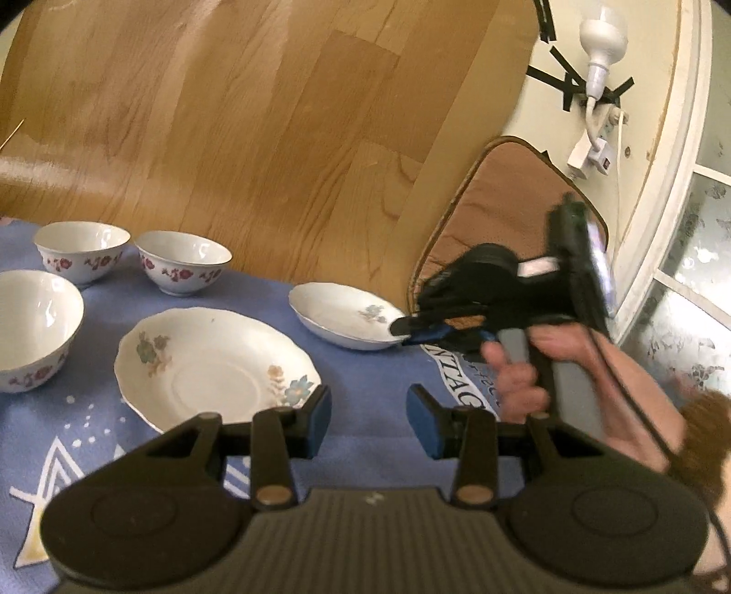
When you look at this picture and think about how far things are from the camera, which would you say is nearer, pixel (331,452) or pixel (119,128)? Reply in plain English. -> Pixel (331,452), I think.
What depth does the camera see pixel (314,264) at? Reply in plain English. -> Pixel (314,264) sits about 16.3 inches away.
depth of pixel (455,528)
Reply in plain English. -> Looks like 1.9 inches.
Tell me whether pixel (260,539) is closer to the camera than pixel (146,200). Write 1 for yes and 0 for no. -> 1
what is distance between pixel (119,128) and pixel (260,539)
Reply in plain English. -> Estimated: 17.7 inches.
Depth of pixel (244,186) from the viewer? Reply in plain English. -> 14.3 inches.
